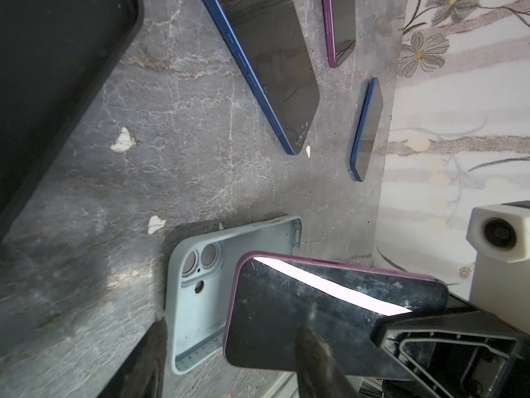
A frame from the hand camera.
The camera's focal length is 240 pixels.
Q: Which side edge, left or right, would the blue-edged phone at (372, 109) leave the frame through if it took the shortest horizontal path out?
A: right
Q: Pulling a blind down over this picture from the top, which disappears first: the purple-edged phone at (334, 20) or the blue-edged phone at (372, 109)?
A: the purple-edged phone
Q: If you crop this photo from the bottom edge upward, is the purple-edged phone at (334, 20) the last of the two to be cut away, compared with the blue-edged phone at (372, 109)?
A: yes
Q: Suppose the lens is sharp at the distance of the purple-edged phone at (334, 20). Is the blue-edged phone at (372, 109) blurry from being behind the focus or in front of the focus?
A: behind the focus
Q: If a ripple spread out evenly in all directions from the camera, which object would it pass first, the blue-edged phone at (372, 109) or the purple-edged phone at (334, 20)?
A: the purple-edged phone
